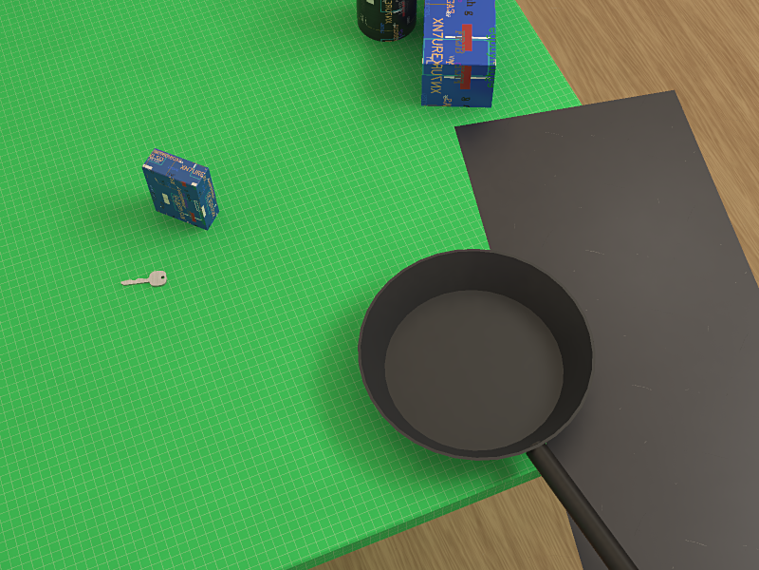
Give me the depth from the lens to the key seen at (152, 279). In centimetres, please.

125 centimetres.

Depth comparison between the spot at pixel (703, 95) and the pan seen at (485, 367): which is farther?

The spot at pixel (703, 95).

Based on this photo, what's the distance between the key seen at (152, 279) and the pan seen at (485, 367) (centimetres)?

38 centimetres.

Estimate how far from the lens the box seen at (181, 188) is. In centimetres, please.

123 centimetres.

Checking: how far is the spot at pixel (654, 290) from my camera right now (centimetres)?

123 centimetres.

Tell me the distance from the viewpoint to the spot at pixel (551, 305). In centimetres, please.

120 centimetres.

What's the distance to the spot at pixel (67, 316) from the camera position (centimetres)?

123 centimetres.

